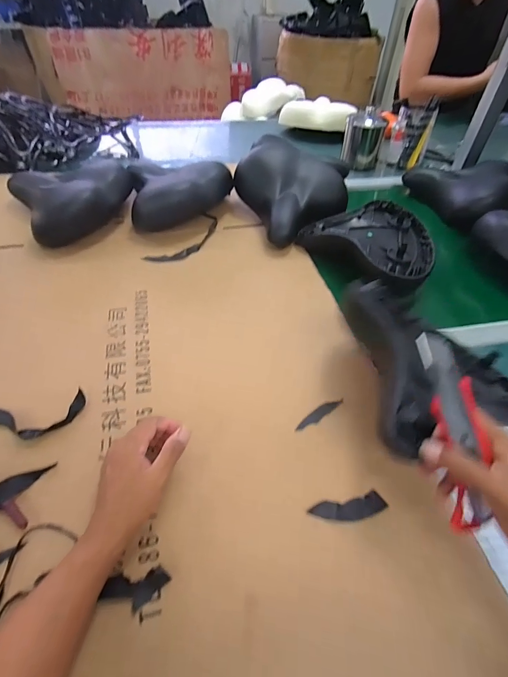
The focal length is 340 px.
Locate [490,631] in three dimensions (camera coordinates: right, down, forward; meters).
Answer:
(0.214, 0.265, 0.310)

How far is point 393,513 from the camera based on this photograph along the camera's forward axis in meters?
0.365

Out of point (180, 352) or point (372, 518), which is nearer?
point (372, 518)

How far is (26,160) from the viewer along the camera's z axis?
0.887 metres

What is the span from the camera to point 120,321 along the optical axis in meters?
0.532

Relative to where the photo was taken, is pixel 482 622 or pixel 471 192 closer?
pixel 482 622

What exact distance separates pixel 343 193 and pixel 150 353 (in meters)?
0.553

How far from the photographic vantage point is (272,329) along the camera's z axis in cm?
52.8

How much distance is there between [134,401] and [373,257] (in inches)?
17.30

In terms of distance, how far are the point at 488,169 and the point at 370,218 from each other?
1.358 feet

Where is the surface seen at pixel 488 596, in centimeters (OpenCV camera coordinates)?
(21.9, 24.1, 32.0)

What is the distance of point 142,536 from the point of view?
13.34 inches

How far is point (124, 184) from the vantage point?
28.04 inches

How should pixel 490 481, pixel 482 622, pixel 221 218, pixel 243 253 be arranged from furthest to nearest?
pixel 221 218 → pixel 243 253 → pixel 482 622 → pixel 490 481

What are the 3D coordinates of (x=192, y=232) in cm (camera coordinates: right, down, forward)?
(-12.8, -22.0, 70.9)

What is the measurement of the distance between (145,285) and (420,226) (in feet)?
1.797

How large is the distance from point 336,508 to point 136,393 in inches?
10.90

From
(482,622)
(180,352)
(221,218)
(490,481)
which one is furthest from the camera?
(221,218)

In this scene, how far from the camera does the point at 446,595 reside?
1.086 ft

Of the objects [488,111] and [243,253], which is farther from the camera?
[488,111]

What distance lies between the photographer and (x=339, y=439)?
41.3 cm

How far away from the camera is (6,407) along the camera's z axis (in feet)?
1.354

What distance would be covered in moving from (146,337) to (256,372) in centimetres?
17.5
